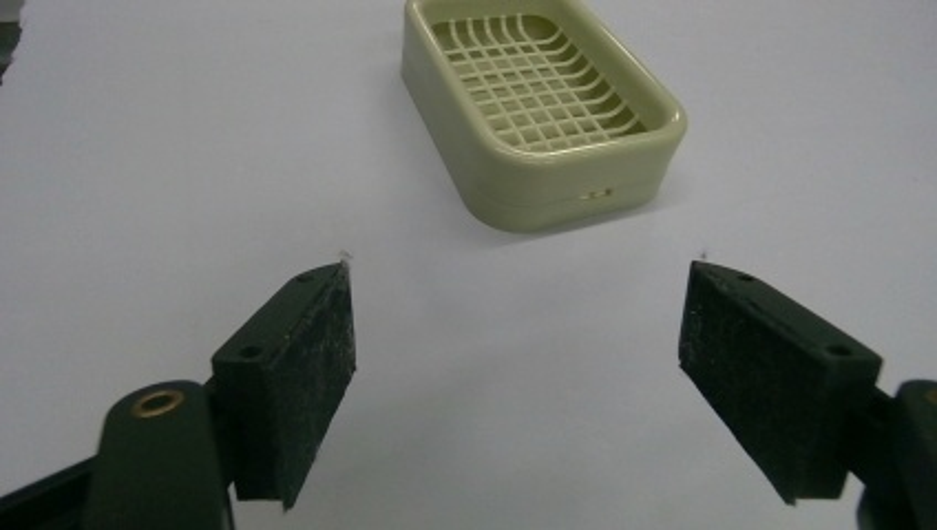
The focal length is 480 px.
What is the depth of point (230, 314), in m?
0.149
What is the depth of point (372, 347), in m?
0.148
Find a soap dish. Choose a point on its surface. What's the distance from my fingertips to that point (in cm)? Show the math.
Where the fingertips would meet: at (509, 297), depth: about 11.4 cm
Soap dish: at (555, 120), depth: about 19.5 cm
Forward = object depth - fingertip depth = 19.5 - 11.4 = 8.1 cm
Right of the fingertips: about 2.6 cm
Down from the fingertips: about -6.6 cm
Distance = sqrt(forward^2 + right^2 + down^2) = sqrt(8.1^2 + 2.6^2 + (-6.6)^2) = 10.8 cm
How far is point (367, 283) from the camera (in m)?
0.161
